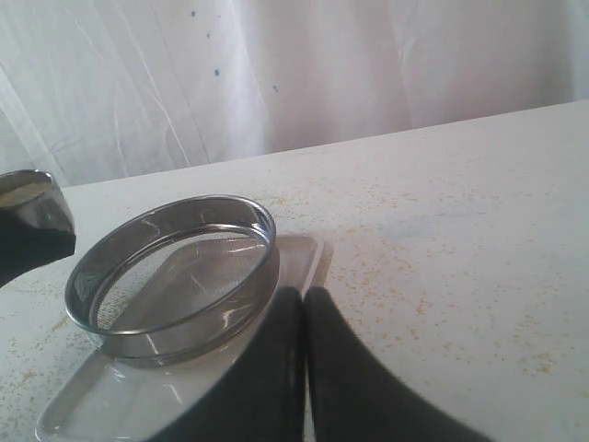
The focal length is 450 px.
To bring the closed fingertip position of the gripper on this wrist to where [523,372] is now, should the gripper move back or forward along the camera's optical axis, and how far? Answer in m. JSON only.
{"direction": "forward", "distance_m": 0.181}

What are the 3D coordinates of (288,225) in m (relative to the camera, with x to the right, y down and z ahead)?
(-0.006, 0.028, 0.554)

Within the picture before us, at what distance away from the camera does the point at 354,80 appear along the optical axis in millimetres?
786

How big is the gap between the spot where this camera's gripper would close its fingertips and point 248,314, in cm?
29.1

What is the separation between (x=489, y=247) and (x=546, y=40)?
1.446 feet

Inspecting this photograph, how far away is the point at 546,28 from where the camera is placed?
26.88 inches

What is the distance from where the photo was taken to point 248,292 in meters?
0.39

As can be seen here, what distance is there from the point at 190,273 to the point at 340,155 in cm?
31.4

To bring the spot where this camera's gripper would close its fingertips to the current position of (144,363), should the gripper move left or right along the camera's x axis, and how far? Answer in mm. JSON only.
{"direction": "left", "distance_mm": 129}

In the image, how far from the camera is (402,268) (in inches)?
16.73

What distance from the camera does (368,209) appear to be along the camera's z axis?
0.54 m

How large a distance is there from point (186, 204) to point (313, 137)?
37.8 centimetres

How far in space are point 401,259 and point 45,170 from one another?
0.91m

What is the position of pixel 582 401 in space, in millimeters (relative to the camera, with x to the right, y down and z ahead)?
(173, 119, 274)

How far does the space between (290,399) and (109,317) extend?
1.463ft

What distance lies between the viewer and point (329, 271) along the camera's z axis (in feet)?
1.48

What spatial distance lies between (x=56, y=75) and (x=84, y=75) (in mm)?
63

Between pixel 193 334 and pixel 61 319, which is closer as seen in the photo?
pixel 193 334

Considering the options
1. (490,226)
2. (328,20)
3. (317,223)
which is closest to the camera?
(490,226)

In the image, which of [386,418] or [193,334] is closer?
[386,418]

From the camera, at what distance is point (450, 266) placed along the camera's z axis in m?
0.41

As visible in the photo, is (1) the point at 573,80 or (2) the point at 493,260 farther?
(1) the point at 573,80

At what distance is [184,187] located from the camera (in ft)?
2.49

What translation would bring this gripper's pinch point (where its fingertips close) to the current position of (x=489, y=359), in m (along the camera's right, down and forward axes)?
(0.134, 0.075, 0.196)

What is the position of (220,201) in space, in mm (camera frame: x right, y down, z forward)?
(-84, -1, 521)

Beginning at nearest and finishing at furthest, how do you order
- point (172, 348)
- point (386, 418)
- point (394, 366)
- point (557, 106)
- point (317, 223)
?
1. point (386, 418)
2. point (394, 366)
3. point (172, 348)
4. point (317, 223)
5. point (557, 106)

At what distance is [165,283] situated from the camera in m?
0.50
